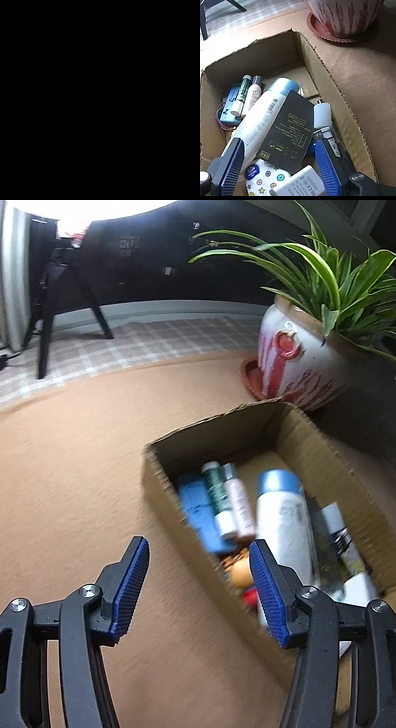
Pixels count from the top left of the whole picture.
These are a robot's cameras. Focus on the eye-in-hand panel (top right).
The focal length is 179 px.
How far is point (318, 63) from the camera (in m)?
0.22
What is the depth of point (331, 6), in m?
0.24
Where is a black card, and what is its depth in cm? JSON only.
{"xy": [288, 133], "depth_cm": 20.8}
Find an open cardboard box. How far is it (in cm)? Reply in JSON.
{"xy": [309, 51], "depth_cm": 24.7}
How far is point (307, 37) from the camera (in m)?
0.34
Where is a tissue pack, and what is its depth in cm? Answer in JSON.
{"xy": [262, 190], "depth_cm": 17.5}
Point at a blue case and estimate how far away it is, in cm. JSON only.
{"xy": [228, 109], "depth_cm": 27.4}
